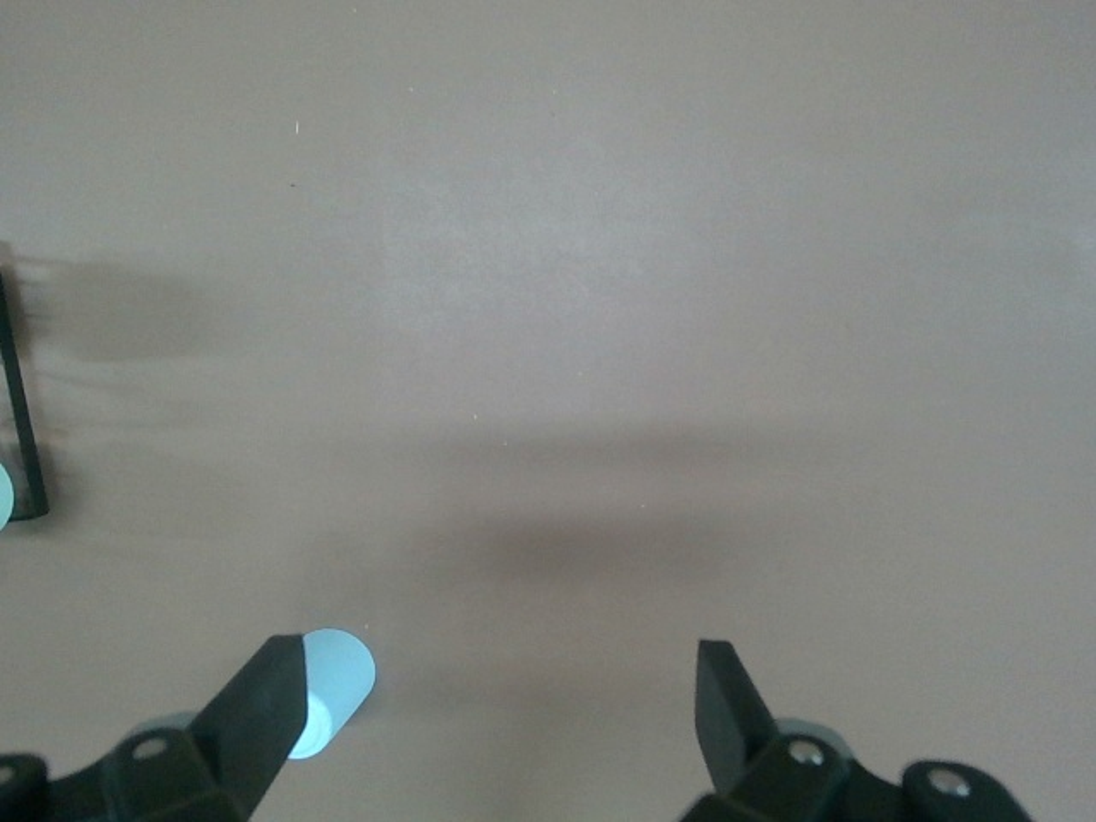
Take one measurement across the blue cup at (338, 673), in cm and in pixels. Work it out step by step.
Real size ≈ 9.1 cm
Edges: (330, 741), (343, 631)
Size in the image = √((343 - 330)² + (741 - 631)²) = 111 px
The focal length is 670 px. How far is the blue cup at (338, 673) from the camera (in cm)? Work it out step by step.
Distance = focal length · real size / size in the image = 670 · 9.1 / 111 = 54.9 cm
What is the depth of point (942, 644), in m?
0.56
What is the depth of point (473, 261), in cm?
52.1
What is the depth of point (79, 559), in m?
0.56
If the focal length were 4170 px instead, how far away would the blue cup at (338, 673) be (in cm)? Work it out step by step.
Distance = focal length · real size / size in the image = 4170 · 9.1 / 111 = 341.9 cm
